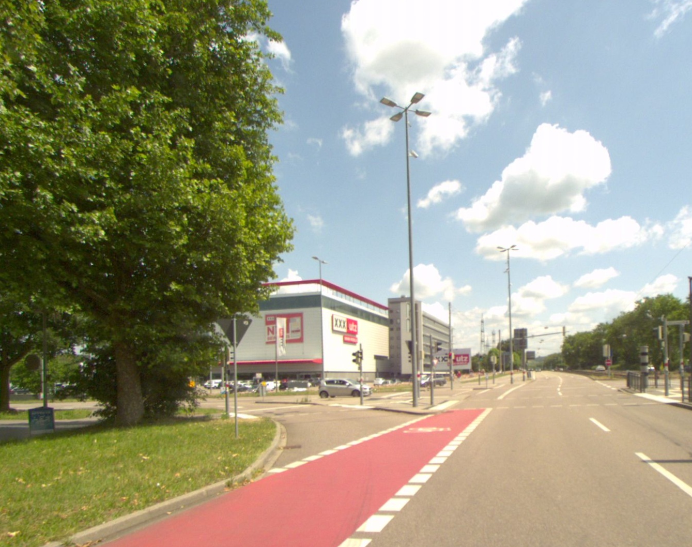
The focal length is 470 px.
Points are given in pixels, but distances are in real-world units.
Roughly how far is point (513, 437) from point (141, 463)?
26.2 ft

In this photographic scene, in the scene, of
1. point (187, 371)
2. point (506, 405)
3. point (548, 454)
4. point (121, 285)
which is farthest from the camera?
point (506, 405)

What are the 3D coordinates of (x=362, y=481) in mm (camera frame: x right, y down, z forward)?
(241, 3252, 7008)

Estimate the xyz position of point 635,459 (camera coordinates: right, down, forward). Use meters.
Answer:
(4.95, 3.08, 6.94)

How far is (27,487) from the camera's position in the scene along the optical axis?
268 inches

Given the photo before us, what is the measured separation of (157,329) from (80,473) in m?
8.39

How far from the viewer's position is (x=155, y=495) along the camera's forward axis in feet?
21.5

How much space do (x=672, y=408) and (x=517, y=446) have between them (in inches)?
370

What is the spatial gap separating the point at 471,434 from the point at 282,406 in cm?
2010

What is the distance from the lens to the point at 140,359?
1711 cm

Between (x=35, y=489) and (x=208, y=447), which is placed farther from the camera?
(x=208, y=447)

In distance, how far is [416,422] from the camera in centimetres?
1573

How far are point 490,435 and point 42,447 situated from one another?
35.6 ft

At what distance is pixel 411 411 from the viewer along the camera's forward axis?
19.6m

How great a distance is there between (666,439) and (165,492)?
31.7 ft

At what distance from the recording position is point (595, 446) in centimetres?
847

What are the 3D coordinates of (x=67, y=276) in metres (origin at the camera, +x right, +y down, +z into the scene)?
(-8.00, 0.29, 15.70)

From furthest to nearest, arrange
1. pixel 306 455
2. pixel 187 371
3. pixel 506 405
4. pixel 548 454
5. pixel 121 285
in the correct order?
pixel 506 405
pixel 121 285
pixel 187 371
pixel 306 455
pixel 548 454

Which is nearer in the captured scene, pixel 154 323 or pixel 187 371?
pixel 187 371

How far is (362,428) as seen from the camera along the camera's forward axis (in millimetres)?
14887

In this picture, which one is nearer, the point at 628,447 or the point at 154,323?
the point at 628,447

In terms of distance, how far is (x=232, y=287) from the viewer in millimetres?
16681

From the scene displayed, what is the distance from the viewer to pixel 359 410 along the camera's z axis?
2315 cm
